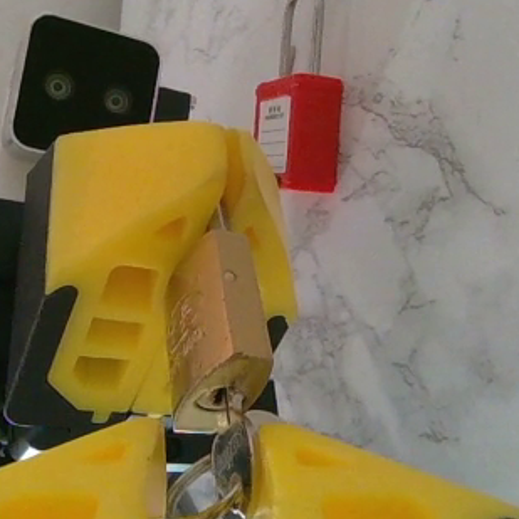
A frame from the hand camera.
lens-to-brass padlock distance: 9.5 cm
